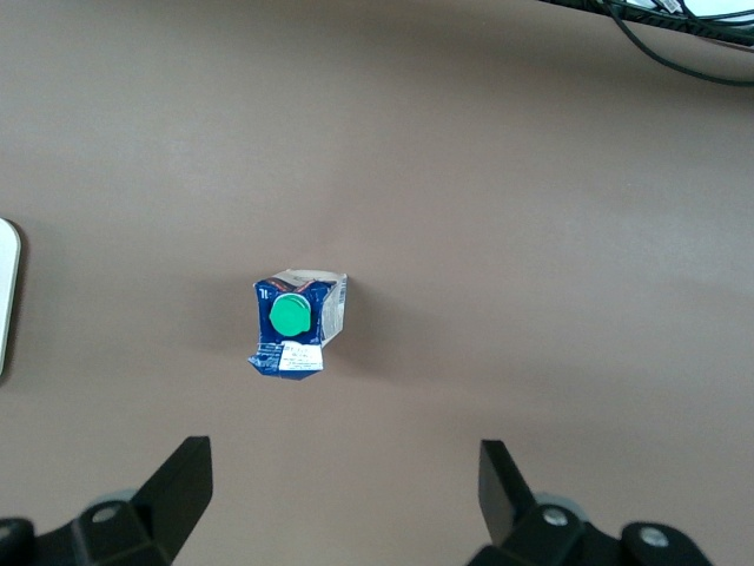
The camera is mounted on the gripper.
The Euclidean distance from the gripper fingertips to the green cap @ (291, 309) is 210 mm.
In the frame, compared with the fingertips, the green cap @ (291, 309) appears higher.
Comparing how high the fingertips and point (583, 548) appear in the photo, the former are higher.
